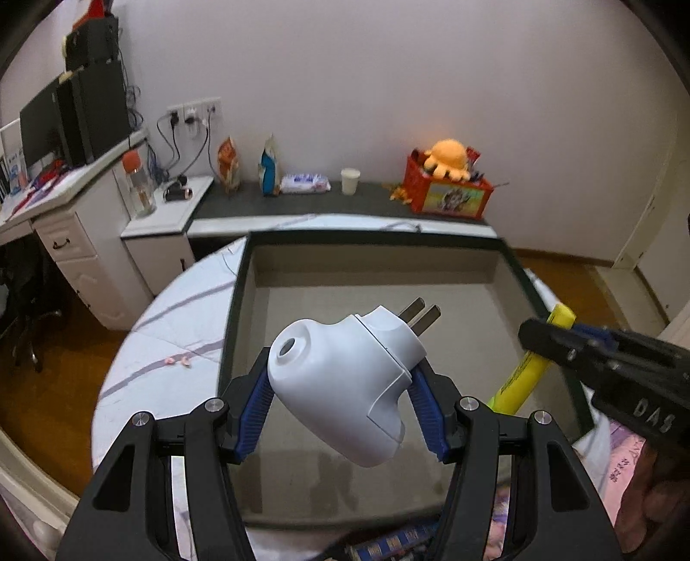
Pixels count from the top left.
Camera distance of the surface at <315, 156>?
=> 100.8 centimeters.
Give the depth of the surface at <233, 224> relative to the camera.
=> 83.6 centimeters.
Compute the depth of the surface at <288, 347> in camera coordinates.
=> 9.1 centimeters.
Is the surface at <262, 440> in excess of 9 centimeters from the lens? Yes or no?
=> Yes.
